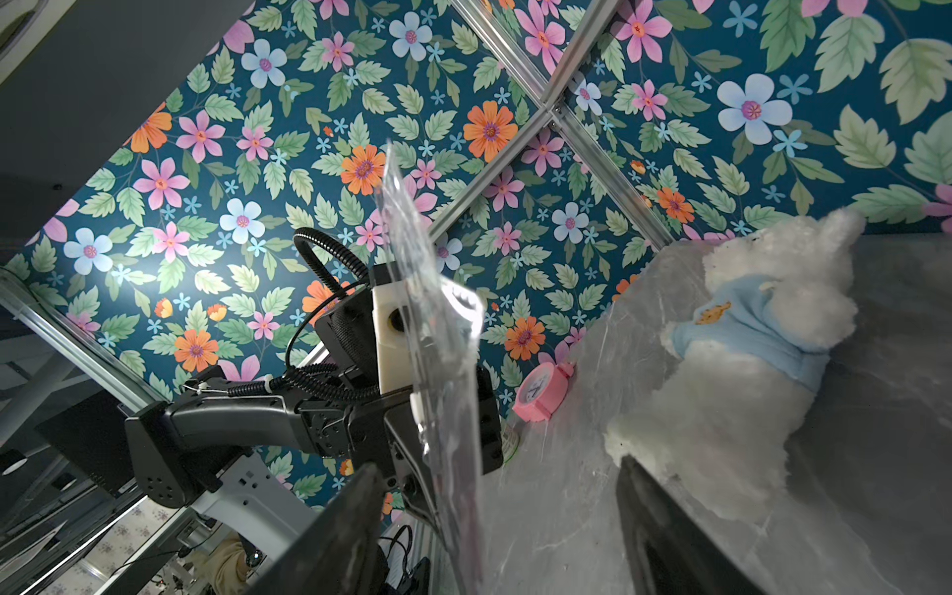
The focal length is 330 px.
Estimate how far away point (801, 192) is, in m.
0.42
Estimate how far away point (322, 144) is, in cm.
70.6
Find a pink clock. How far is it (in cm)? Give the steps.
Location: (541, 392)
Edge pixels: (522, 419), (564, 362)
Apparent size = sqrt((564 - 522)^2 + (419 - 362)^2) = 71 px
Actual size ≈ 13.2 cm
Distance = focal length * actual size / apparent size = 330 * 13.2 / 71 = 61.4 cm
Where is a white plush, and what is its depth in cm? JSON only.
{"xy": [746, 371], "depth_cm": 27.7}
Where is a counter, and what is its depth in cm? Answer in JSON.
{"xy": [875, 464], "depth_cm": 24.3}
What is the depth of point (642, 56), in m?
0.46
